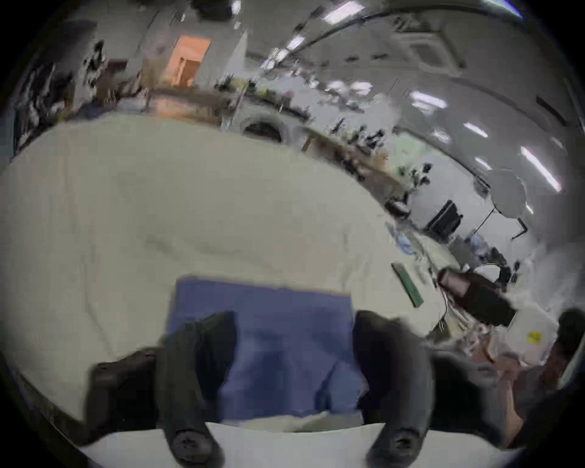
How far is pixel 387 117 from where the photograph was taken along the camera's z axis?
4046 millimetres
